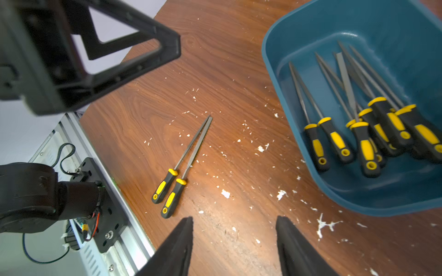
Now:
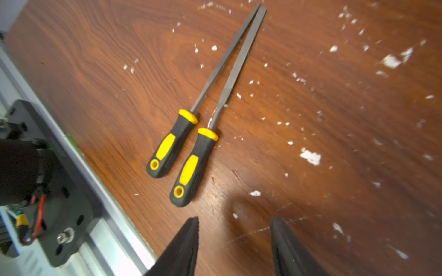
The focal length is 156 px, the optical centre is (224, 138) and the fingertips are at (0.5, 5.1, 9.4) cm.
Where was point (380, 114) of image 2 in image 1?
[254, 174]
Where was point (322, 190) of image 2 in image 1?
[229, 210]
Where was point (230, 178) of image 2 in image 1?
[190, 204]
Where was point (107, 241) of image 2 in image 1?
[129, 239]
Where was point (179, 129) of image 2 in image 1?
[168, 178]
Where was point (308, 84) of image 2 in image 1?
[227, 157]
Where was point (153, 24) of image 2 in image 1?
[160, 119]
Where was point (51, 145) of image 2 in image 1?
[104, 184]
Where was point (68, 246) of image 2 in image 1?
[109, 241]
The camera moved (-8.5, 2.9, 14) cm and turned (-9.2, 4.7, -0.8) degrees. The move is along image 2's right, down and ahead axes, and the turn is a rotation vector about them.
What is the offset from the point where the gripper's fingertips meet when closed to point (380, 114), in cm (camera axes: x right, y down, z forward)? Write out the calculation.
Match in image 1: (254, 174)
Lens distortion: small
Corrected for the turn = (254, 174) rotated by (9.2, -4.7, 0.8) degrees = (240, 148)
Disparity in x = 240 - 380 = -140 px
Pixels from centre = 240 - 224 = 16 px
Depth = (focal length * move right - pixels from centre * move ahead) / disparity = (156 * (-8.5) - 16 * 14) / (-140) = (-1326 - 224) / (-140) = -1550 / (-140) = 11.1 cm
Right of the camera = (x - centre x) * depth / focal length = (380 - 224) * 11.1 / 156 = 11.1 cm
Down from the camera = (y - centre y) * depth / focal length = (114 - 138) * 11.1 / 156 = -1.7 cm
From the fingertips = (right, down, depth) - fingertips = (11.1, -1.7, 11.1) - (0.5, 5.1, 9.4) = (10.6, -6.8, 1.7) cm
Between the fingers? no
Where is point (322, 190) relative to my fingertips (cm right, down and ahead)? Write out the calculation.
Match in image 1: (229, 210)
Lens distortion: small
Corrected for the turn = (229, 210) rotated by (9.2, -4.7, 0.8) degrees = (215, 181)
Disparity in x = 215 - 322 = -107 px
Pixels from centre = 215 - 224 = -9 px
Depth = (focal length * move right - pixels from centre * move ahead) / disparity = (156 * (-8.5) - (-9) * 14) / (-107) = (-1326 - (-126)) / (-107) = -1200 / (-107) = 11.2 cm
Right of the camera: about 7.1 cm
Down from the camera: about 3.5 cm
From the fingertips = (right, down, depth) - fingertips = (7.1, 3.5, 11.2) - (0.5, 5.1, 9.4) = (6.6, -1.6, 1.8) cm
Between the fingers? no
